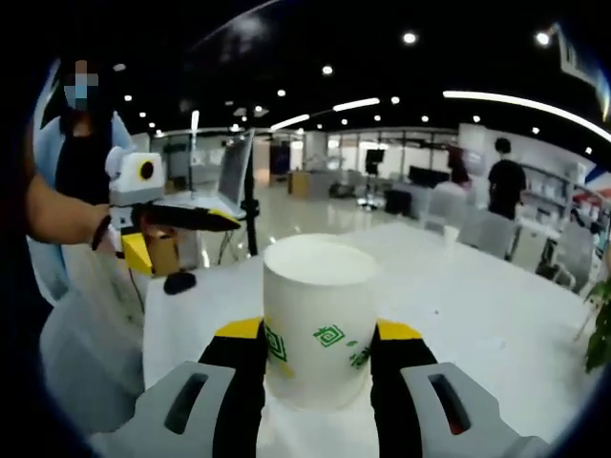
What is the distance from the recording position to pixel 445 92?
7.248ft

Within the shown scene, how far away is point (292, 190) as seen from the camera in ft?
18.88

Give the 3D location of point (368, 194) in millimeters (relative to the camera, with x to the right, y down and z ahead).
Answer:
(1475, -1059, 5572)

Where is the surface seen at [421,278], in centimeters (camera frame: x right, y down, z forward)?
(31.5, 14.0, 53.8)

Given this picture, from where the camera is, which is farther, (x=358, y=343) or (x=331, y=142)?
(x=331, y=142)

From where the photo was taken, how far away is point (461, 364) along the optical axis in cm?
23.6

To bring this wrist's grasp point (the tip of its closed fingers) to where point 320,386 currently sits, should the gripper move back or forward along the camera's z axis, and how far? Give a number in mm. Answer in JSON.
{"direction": "back", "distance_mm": 51}

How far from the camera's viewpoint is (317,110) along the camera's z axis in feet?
15.94

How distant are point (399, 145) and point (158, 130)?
24.929 feet

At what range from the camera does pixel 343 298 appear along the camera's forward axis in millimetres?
68

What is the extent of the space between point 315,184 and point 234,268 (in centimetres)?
504.6

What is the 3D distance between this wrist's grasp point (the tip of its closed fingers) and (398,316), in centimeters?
34.0

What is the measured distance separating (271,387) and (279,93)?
15.205ft

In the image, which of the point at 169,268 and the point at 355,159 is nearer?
the point at 169,268

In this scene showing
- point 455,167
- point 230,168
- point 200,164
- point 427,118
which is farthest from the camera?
point 200,164

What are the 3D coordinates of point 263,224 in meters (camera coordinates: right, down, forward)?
(-0.965, -0.120, 3.593)

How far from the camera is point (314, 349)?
0.07m

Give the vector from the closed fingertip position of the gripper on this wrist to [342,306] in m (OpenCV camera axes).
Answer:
(-0.002, -0.028, -0.059)

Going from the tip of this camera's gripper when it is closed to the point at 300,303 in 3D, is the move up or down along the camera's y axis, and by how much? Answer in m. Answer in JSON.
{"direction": "up", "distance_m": 0.029}

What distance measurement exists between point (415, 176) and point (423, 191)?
100.8 centimetres

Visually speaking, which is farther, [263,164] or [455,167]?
[263,164]

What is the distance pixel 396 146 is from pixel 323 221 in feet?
11.78

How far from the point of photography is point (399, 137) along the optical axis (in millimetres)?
5255

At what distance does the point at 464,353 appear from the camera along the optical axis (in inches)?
10.18

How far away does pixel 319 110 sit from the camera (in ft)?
15.79

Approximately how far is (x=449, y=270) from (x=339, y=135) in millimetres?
6116

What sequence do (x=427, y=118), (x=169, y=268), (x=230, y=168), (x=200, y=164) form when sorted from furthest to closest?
(x=200, y=164), (x=427, y=118), (x=169, y=268), (x=230, y=168)
